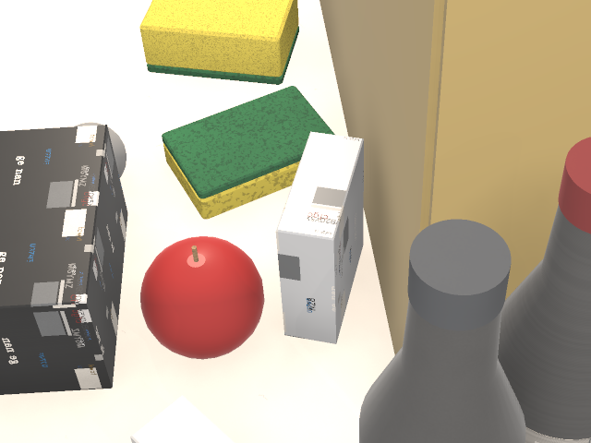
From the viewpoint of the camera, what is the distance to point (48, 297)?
513 mm

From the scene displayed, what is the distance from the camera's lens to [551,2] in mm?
357

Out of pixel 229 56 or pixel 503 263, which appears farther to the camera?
pixel 229 56

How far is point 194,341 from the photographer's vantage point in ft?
1.774

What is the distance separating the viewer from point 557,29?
1.199 feet

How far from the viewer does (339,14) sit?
2.176ft

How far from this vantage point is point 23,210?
55.4cm

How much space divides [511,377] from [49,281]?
0.784ft

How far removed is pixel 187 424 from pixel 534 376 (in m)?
0.186

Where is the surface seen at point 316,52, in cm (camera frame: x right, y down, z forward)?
(1.5, -12.0, 75.2)

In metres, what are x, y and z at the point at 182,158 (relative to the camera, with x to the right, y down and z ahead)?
(-0.069, -0.039, 0.648)

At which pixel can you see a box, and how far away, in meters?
(321, 236), 0.516 meters

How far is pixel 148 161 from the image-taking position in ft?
2.242

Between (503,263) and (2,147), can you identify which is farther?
(2,147)

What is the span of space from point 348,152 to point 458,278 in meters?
0.252

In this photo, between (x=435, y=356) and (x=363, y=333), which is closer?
(x=435, y=356)

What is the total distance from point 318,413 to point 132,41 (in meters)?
0.345

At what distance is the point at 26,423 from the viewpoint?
1.814ft
